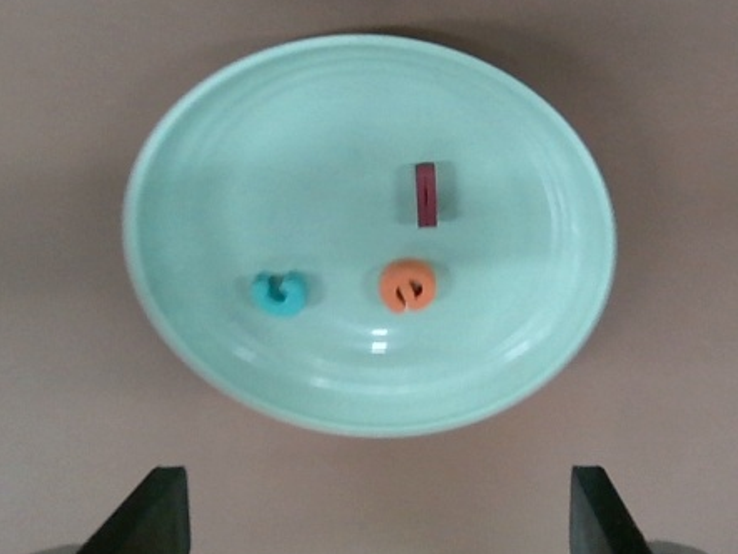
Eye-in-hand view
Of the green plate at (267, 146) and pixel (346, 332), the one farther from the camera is pixel (346, 332).
